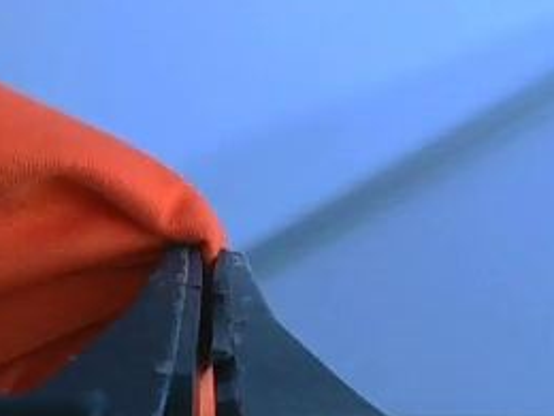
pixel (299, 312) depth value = 101 cm
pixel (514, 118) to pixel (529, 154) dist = 5 cm
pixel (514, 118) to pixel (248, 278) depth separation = 84 cm
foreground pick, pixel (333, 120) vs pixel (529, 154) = Pixel (333, 120)
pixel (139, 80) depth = 60 cm
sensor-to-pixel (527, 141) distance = 96 cm
